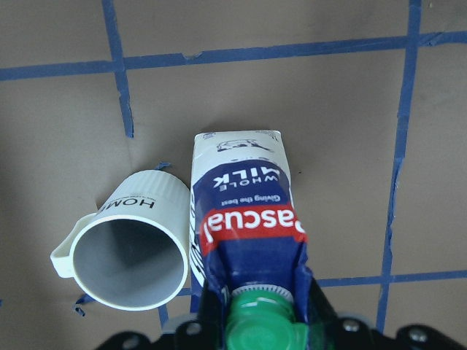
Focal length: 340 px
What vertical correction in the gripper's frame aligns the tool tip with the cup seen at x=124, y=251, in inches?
Move 1.1 in down.

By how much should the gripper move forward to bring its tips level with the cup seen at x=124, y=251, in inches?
Something like 5.6 in.

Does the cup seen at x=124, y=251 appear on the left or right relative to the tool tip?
For the cup seen at x=124, y=251, it's left.

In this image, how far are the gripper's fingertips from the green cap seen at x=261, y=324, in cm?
2.8 cm, roughly.

